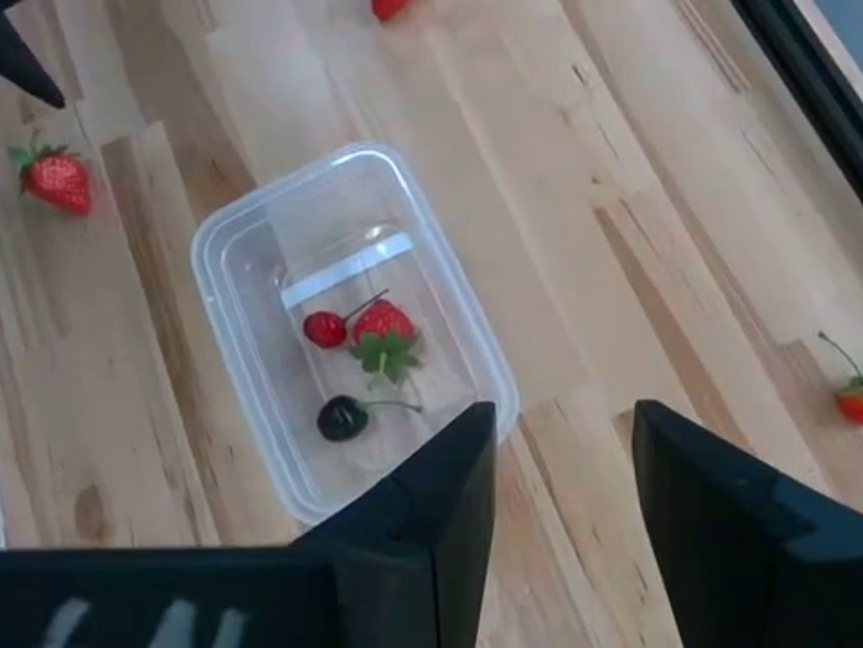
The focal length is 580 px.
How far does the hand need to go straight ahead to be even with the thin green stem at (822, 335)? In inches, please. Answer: 8.0 in
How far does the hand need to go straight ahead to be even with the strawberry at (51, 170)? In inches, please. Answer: 10.3 in
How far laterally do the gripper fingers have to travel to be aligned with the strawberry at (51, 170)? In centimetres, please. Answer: 29.2 cm left
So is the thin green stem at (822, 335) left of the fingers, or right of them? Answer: Right
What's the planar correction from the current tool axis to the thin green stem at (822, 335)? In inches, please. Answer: 6.3 in right, then 2.5 in down
